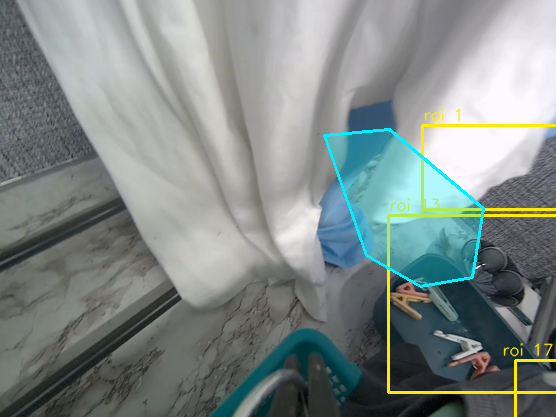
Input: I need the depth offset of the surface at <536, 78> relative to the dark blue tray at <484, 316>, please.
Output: -28.1 cm.
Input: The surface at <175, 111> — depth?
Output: 25.3 cm.
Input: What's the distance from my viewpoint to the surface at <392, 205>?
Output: 13.5 cm.
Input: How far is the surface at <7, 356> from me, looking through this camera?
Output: 29.9 cm.
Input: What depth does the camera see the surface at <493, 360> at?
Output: 38.5 cm.
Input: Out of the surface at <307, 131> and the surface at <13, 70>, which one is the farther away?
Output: The surface at <13, 70>.
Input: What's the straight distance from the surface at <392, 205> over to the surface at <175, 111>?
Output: 20.8 cm.
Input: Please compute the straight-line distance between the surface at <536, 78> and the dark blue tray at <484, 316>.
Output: 40.9 cm.
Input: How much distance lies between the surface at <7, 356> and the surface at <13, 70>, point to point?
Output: 32.6 cm.
